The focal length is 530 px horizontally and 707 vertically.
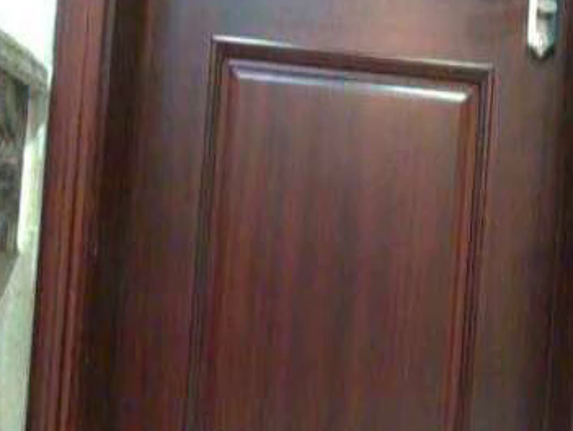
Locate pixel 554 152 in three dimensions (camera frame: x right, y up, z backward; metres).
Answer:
(0.408, 0.072, -0.789)

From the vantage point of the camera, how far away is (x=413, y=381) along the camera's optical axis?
791 millimetres

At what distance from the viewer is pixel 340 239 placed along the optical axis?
82.0 cm

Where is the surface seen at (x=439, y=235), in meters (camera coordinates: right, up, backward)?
(0.236, -0.024, -0.803)

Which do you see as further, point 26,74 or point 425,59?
point 425,59

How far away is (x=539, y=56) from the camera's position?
31.56 inches

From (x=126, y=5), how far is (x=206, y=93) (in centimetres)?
14.7

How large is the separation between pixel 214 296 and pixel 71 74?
310 millimetres

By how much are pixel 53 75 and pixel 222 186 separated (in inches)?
10.22

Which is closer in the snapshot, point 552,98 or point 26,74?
point 26,74

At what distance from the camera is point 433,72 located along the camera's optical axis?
825mm

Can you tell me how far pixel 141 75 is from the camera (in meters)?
0.869

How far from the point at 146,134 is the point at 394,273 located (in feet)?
1.384

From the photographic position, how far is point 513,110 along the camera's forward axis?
0.804m

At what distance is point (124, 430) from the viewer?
2.720 ft

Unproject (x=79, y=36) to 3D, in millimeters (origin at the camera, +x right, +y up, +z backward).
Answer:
(-286, 183, -773)

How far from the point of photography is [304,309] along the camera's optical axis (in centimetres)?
81.8

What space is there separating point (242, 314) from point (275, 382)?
0.095 m

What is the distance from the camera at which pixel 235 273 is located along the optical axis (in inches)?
32.82

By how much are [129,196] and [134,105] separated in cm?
10.7

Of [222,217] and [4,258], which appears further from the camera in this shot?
[222,217]
